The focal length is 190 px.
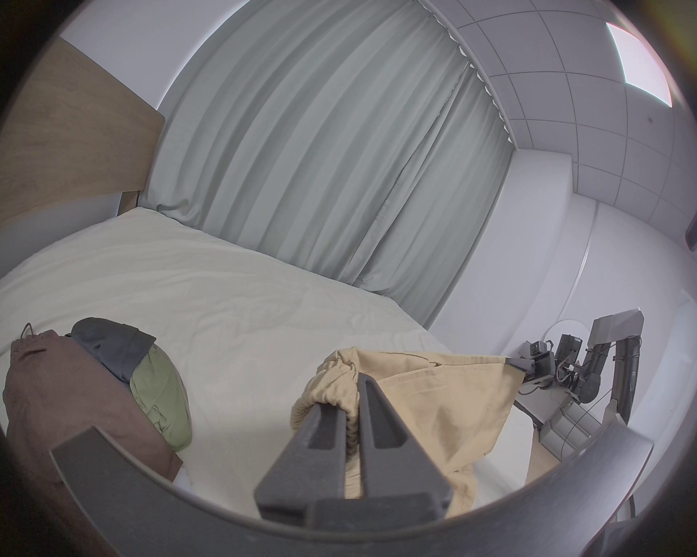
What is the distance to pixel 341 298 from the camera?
1.048 metres

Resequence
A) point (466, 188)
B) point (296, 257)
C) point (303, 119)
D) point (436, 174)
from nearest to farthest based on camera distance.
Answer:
point (303, 119) → point (296, 257) → point (436, 174) → point (466, 188)

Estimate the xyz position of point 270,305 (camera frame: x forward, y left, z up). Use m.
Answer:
(0.603, 0.260, -0.089)

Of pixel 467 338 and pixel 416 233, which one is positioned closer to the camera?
pixel 416 233

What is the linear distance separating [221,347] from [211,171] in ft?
3.092

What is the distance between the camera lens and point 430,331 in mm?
2103

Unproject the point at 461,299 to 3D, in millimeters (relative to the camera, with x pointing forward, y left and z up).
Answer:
(1951, -1293, -235)

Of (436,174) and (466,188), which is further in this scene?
(466,188)

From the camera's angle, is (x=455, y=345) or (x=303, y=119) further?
(x=455, y=345)

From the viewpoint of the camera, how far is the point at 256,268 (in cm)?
81.0

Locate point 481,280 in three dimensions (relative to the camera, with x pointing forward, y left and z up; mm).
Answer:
(1837, -1487, -15)

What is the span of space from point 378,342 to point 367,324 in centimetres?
14.5

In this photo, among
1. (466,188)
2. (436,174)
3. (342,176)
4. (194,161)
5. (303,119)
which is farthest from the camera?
(466,188)

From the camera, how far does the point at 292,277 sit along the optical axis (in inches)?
37.84

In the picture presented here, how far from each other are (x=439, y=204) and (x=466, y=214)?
0.451 m

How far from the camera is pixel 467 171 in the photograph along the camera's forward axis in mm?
1448

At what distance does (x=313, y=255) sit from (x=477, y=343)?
1924 mm

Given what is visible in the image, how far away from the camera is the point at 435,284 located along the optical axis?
187.9cm

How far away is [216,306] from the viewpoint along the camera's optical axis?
43.8 cm

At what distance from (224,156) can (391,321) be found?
1.319 metres

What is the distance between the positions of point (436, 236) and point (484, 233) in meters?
0.861

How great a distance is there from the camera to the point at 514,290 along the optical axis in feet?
5.251

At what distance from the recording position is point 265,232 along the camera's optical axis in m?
1.066
